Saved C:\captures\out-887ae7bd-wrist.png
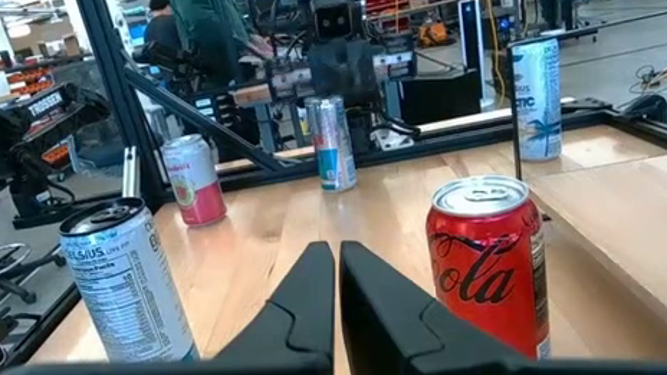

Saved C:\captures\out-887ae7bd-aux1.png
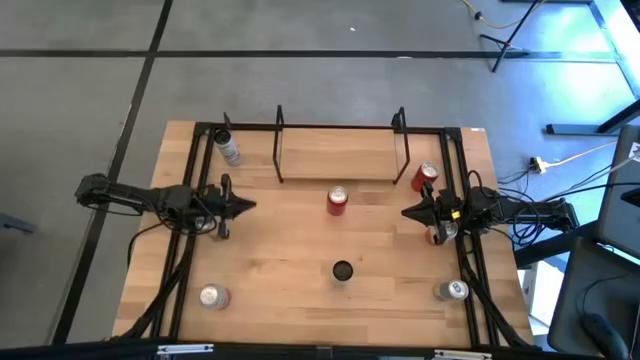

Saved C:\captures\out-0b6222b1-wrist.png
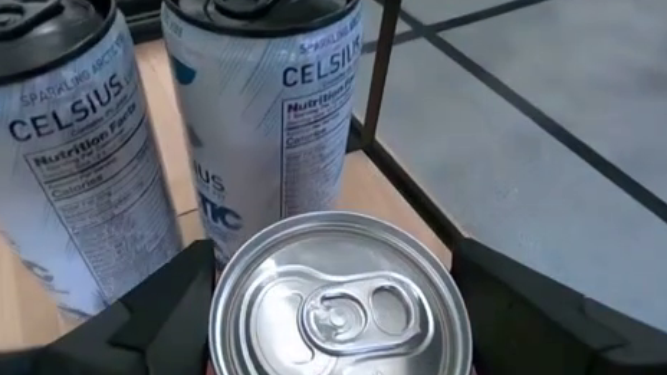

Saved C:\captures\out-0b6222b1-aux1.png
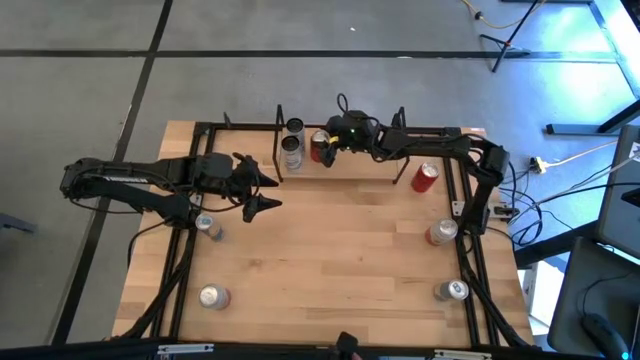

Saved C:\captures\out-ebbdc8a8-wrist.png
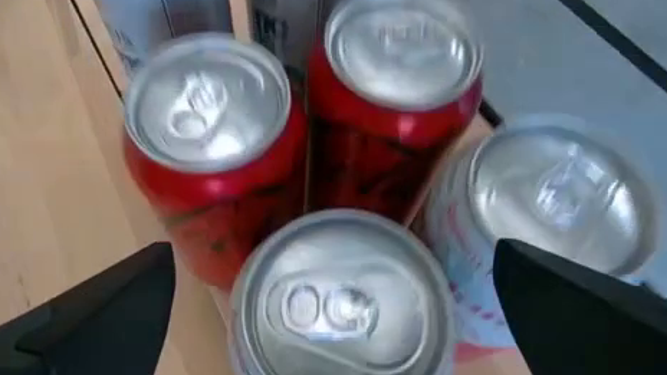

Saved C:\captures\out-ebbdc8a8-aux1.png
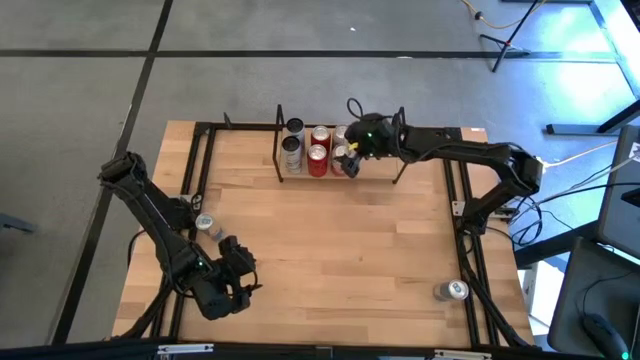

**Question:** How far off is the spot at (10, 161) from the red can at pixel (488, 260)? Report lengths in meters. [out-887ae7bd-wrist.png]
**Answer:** ~0.816 m

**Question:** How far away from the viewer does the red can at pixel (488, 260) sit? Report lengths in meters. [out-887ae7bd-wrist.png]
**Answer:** ~0.265 m

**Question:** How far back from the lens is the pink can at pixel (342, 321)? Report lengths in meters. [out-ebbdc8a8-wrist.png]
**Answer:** ~0.120 m

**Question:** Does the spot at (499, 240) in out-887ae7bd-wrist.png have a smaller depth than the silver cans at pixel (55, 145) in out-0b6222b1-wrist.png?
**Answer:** nope

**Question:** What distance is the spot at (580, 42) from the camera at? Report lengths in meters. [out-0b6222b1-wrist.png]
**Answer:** ~2.197 m

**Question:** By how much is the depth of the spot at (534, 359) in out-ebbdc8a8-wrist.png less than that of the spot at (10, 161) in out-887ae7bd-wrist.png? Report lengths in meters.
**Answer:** 0.662 m

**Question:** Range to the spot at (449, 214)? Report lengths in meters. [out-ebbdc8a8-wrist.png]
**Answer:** ~0.150 m

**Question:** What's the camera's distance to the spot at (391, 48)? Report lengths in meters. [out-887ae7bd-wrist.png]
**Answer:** ~0.617 m

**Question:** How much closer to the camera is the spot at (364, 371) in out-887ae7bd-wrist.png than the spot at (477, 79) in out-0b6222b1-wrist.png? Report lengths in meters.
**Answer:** 1.870 m

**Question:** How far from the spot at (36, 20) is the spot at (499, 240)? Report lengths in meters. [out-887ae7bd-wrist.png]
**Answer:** ~5.399 m

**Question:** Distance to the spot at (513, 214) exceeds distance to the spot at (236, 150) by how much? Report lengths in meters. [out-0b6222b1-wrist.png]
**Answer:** ~1.338 m

